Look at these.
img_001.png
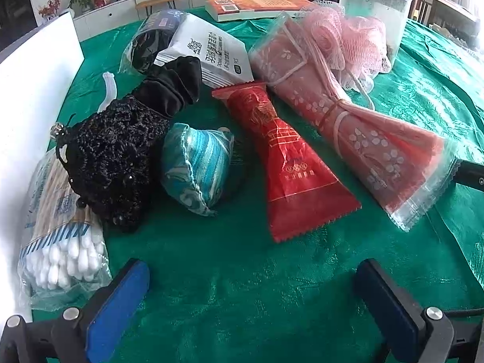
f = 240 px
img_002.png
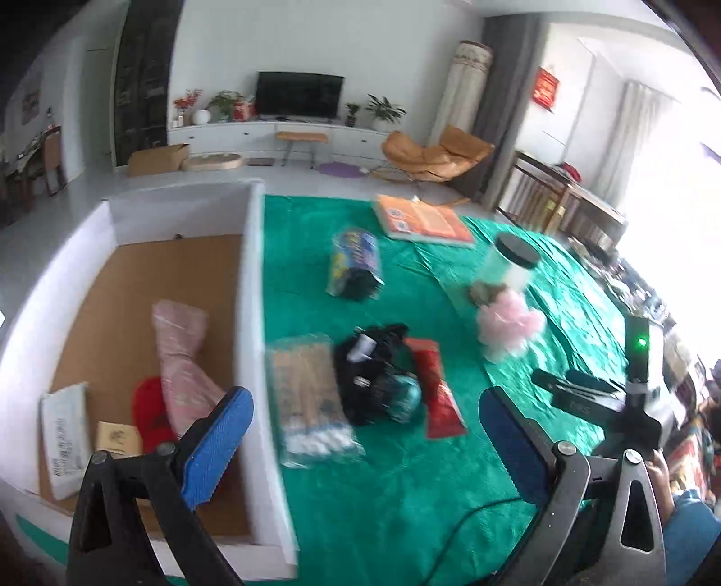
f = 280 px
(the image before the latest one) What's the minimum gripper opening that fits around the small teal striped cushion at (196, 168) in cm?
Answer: Around 3.3cm across.
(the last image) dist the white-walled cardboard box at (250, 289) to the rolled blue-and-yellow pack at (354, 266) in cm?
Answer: I'd say 15.8cm.
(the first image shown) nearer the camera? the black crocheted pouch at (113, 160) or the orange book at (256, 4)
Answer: The black crocheted pouch is in front.
